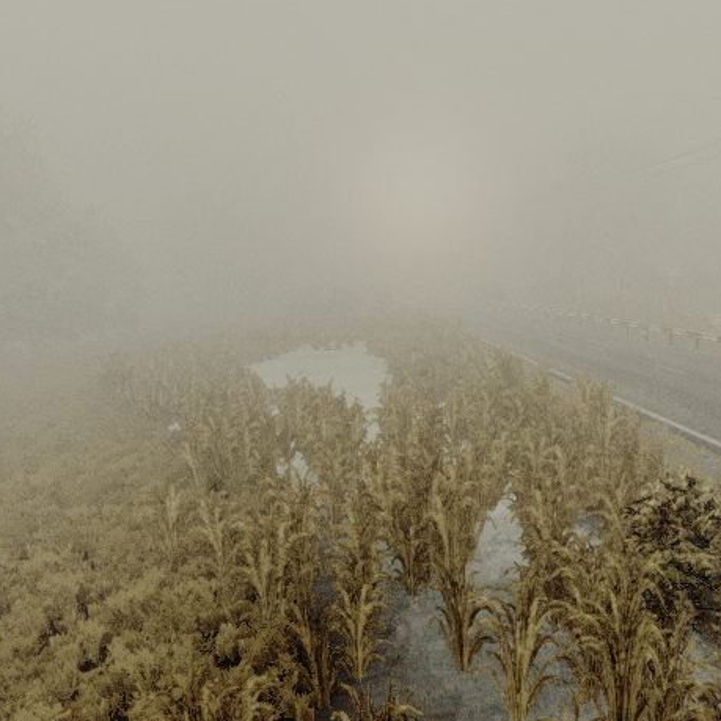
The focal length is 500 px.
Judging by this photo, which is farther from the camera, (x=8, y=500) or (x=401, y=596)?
(x=8, y=500)

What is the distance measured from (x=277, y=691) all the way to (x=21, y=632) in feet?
14.0

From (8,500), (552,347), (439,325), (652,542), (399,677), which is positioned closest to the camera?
(652,542)

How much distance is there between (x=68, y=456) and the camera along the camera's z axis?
596 inches

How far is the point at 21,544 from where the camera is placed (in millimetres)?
9950

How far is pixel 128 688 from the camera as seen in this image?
20.4 feet

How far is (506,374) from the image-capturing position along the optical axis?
1484 cm

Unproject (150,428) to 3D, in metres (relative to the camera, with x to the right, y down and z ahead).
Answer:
(-6.63, 2.23, 16.78)

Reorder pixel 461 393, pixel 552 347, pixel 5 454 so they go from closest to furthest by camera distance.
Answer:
1. pixel 461 393
2. pixel 5 454
3. pixel 552 347

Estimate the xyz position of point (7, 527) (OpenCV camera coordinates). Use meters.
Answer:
(-6.79, 3.29, 10.36)

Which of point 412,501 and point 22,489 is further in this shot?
point 22,489

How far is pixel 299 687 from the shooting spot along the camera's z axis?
5890 mm

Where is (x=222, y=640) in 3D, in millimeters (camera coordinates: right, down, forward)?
(-1783, 3689, 6602)

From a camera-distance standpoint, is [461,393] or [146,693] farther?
[461,393]

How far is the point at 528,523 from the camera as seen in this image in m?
7.14

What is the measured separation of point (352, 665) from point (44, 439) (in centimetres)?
1442

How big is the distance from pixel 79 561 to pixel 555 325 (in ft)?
102

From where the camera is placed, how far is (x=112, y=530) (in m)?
9.87

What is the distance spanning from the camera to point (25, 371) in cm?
3470
